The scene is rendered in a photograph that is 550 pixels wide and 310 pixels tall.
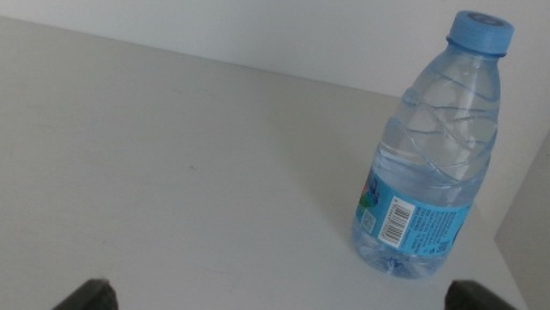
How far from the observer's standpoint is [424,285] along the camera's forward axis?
1.316 ft

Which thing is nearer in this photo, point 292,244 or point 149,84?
point 292,244

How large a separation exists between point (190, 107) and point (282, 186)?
0.132 metres

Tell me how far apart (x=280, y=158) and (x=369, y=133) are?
121mm

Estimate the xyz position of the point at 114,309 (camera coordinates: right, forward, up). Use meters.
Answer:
(-0.031, 0.111, -0.029)

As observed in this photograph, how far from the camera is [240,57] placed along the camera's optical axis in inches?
25.24

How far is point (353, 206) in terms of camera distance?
0.465m

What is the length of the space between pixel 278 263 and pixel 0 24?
408 millimetres

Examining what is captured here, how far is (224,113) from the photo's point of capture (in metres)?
0.545

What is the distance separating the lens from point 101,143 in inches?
17.91

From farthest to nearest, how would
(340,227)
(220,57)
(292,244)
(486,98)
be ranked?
1. (220,57)
2. (340,227)
3. (292,244)
4. (486,98)

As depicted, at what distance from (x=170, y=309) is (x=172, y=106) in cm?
24.5

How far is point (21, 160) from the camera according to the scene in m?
0.412

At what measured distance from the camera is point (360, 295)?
0.378m

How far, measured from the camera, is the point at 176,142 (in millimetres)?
483

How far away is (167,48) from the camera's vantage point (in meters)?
0.634

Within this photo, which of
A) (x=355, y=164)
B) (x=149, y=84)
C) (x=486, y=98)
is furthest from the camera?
(x=149, y=84)

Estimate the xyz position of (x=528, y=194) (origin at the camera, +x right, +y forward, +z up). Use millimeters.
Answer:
(300, 714, -47)

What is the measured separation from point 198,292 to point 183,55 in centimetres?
34.8

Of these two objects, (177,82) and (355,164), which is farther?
(177,82)

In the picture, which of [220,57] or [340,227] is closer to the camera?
[340,227]

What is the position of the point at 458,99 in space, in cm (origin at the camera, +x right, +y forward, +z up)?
(10.4, 34.2, 3.2)

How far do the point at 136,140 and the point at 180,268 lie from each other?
5.86 inches
